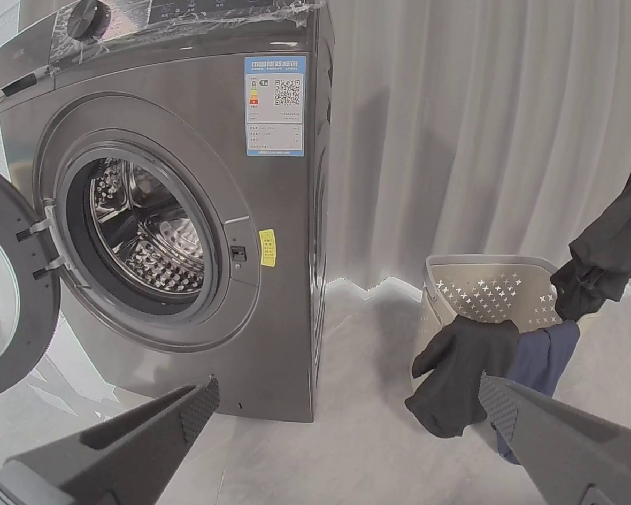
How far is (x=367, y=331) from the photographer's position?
877 mm

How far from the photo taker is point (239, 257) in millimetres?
378

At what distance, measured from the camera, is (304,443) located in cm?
55.4

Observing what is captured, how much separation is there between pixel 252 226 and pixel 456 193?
71.4 centimetres

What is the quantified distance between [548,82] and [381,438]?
114.7 centimetres

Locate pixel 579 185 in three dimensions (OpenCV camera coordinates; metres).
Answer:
(0.959, -0.241, 0.731)

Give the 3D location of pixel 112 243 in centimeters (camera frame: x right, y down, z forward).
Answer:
(-47.6, -1.8, 57.3)

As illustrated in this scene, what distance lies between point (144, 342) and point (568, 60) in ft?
4.501

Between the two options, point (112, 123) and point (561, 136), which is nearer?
point (112, 123)

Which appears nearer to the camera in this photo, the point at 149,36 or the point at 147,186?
the point at 149,36

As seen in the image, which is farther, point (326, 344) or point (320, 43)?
point (326, 344)

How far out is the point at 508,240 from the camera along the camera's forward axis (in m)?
0.886

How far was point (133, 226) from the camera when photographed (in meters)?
0.674

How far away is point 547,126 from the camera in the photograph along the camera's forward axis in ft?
2.222

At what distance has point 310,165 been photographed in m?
0.305

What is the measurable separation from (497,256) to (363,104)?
0.568 meters

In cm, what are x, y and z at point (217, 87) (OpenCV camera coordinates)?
(-10.9, -17.7, 26.6)

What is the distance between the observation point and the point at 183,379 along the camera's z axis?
54.2 cm

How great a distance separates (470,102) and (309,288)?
28.37 inches

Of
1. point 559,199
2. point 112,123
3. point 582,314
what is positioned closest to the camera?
point 112,123

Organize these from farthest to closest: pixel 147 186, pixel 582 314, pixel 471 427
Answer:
pixel 147 186, pixel 471 427, pixel 582 314

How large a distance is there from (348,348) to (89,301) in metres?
0.678

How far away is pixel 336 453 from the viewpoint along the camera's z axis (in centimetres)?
53.1
